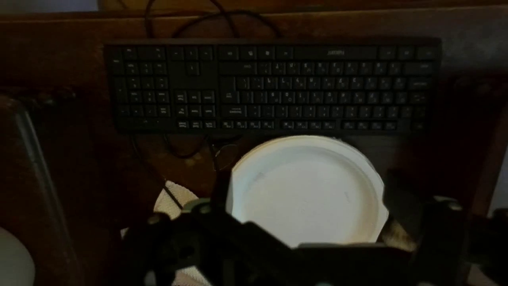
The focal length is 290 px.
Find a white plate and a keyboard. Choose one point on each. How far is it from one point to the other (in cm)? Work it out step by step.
White plate: at (306, 191), depth ≈ 43.8 cm
Keyboard: at (195, 85), depth ≈ 40.2 cm
Difference across the image ≈ 22.0 cm
Depth difference = 43.8 - 40.2 = 3.6 cm
Distance = √(difference across the image² + depth difference²) = √(22.0² + 3.6²) = 22.3 cm
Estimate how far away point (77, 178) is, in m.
0.404
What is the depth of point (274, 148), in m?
0.406
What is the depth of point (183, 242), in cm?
11.2
